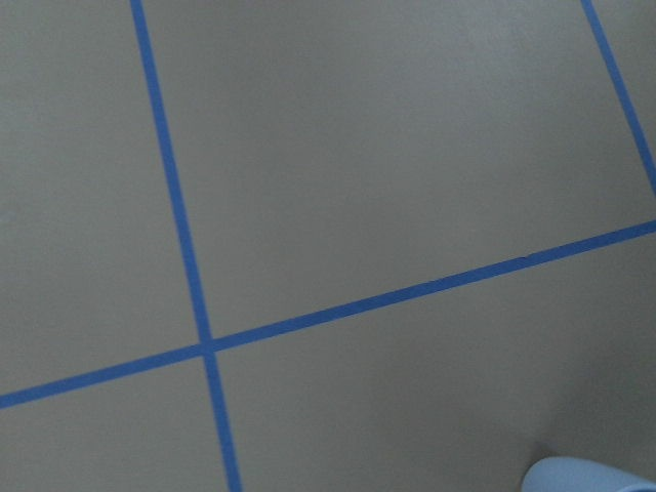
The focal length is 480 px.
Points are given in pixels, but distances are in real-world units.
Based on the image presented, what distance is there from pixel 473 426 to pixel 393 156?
0.212m

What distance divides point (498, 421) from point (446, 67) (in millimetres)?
279

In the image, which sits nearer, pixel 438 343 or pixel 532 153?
pixel 438 343

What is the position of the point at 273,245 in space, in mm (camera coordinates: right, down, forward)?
(-41, -3, 357)

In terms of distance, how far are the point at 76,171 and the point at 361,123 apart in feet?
0.717

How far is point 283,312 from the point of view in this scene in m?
0.351

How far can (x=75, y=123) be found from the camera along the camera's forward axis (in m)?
0.360

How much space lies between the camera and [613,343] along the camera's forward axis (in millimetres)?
363

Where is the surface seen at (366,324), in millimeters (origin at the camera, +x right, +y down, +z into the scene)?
(28, 56, 354)

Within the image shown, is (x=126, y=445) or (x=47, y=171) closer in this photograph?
(x=126, y=445)

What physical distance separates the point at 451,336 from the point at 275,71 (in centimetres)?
24.7

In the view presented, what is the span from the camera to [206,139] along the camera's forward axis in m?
0.365

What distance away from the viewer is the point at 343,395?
0.347 m

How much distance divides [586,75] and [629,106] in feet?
0.142

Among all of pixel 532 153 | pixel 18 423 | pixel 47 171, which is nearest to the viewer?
pixel 18 423

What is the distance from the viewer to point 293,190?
36.4cm

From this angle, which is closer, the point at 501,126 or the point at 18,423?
the point at 18,423

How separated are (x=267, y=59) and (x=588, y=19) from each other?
0.273m

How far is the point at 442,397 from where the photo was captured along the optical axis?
13.81 inches

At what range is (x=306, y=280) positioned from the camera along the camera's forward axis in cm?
35.6

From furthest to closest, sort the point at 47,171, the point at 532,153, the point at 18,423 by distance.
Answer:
the point at 532,153, the point at 47,171, the point at 18,423

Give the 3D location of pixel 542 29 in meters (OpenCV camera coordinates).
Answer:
(0.178, -0.183, 0.396)

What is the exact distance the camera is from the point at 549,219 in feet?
1.226
